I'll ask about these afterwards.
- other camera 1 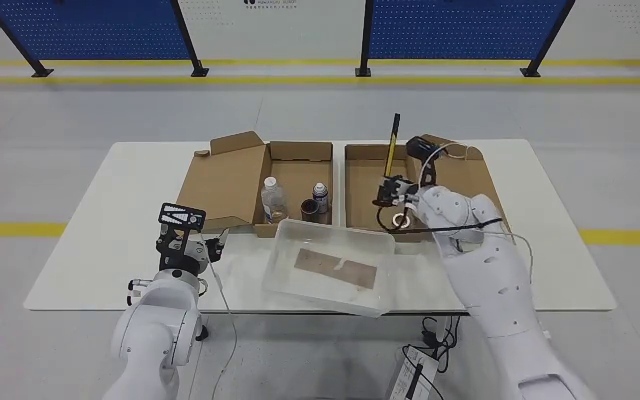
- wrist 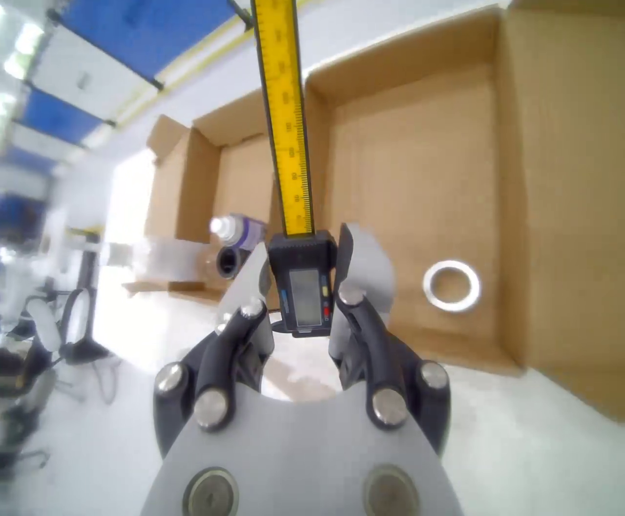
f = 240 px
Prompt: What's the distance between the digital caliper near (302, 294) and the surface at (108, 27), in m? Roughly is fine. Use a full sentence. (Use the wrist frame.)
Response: The estimated distance from the surface at (108, 27) to the digital caliper near (302, 294) is 3.32 m.

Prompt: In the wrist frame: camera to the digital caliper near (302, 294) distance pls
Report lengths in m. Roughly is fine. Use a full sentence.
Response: The camera sees the digital caliper near (302, 294) at a depth of 0.13 m.

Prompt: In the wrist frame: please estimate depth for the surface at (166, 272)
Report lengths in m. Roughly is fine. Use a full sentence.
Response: The distance from the camera to the surface at (166, 272) is 0.33 m.

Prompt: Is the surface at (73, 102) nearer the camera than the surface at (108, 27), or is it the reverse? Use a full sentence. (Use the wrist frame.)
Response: Weighing the surface at (73, 102) against the surface at (108, 27) for camera distance, the nearer is the surface at (108, 27).

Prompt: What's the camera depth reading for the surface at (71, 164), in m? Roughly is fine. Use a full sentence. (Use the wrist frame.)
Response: The estimated depth of the surface at (71, 164) from the camera is 4.07 m.

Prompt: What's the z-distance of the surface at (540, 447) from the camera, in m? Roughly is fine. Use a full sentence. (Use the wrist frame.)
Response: The distance between the lens and the surface at (540, 447) is 0.18 m.

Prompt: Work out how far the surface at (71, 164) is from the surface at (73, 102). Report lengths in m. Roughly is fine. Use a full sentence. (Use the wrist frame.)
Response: The real-world distance between the surface at (71, 164) and the surface at (73, 102) is approximately 1.81 m.

